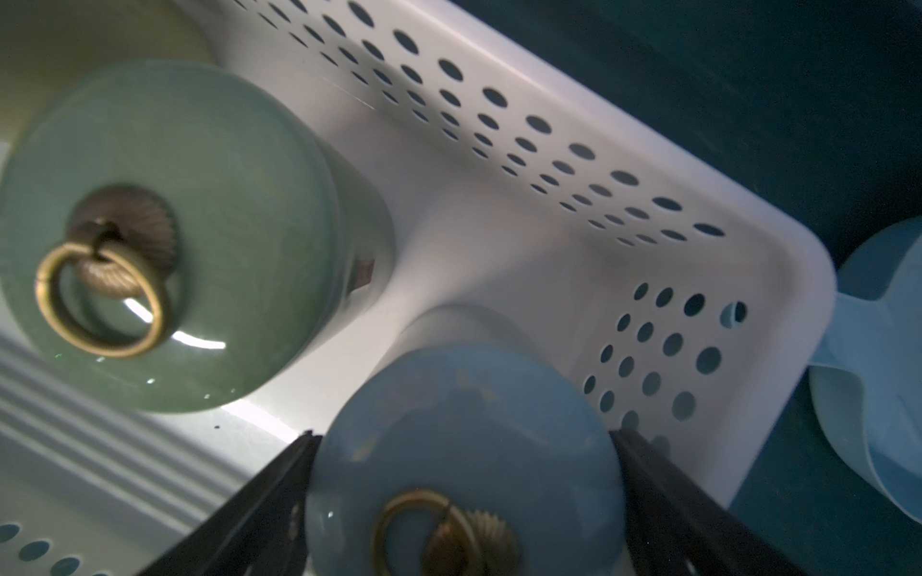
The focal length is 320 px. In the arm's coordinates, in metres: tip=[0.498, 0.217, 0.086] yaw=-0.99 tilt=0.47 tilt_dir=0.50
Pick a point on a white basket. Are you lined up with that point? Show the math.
White basket: pixel (552, 258)
Where the gripper would land: (477, 461)
Error right in the image ≈ 0.043 m
Error up in the image ≈ 0.059 m
Image right, in the arm's axes = (cos(yaw), sin(yaw)) = (cos(-0.99), sin(-0.99)) = (0.549, -0.836)
Image up, in the arm's axes = (-sin(yaw), cos(yaw)) = (0.836, 0.549)
Move = error right × image right + error up × image up = 0.043 × (0.549, -0.836) + 0.059 × (0.836, 0.549) = (0.073, -0.004) m
Goal = tip + move = (0.498, 0.217) + (0.073, -0.004) = (0.571, 0.213) m
Distance to move = √(0.073² + (-0.004)²) = 0.073 m
Lined up (within 0.02 m)? 0.073 ≥ 0.02, so no
